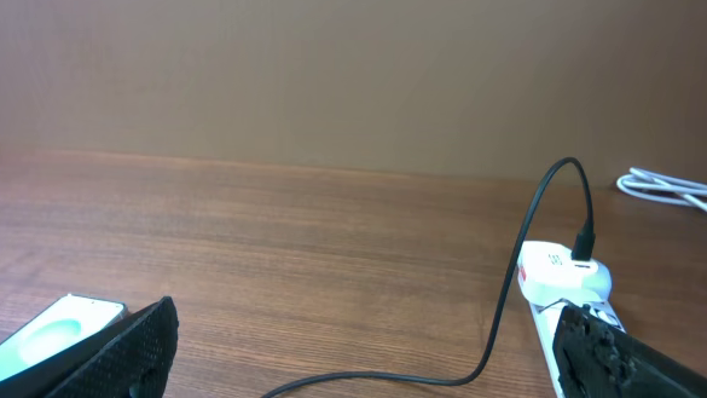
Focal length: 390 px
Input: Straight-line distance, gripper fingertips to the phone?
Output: 36.9 centimeters.
